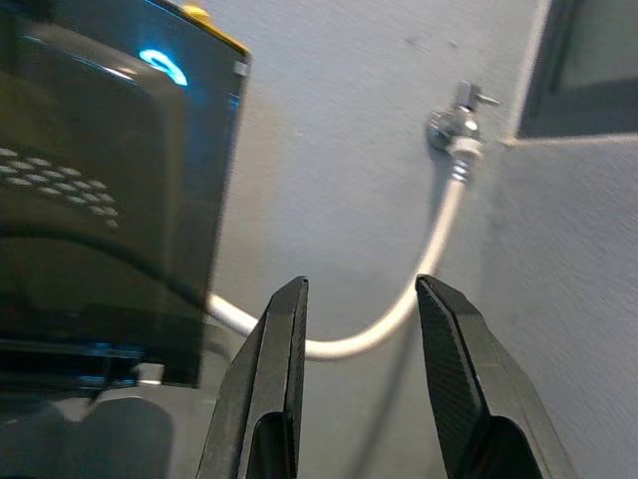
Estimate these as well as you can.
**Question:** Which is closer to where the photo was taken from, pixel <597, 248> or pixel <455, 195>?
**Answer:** pixel <597, 248>

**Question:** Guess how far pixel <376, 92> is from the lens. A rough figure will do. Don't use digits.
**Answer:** four hundred eighty-six millimetres

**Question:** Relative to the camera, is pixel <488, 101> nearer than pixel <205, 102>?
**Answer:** no

